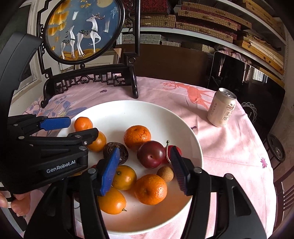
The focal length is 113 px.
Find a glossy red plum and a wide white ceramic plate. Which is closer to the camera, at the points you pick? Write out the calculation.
Glossy red plum: pixel (151, 154), depth ≈ 14.4 cm
Wide white ceramic plate: pixel (191, 136), depth ≈ 18.6 cm
Depths: 14.4 < 18.6
Closer to the camera: glossy red plum
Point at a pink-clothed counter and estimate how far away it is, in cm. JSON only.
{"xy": [229, 147], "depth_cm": 19.5}
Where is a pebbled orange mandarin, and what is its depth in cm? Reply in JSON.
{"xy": [151, 189], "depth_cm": 10.9}
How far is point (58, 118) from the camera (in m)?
0.138
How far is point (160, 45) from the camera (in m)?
0.829
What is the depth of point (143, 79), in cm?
47.2
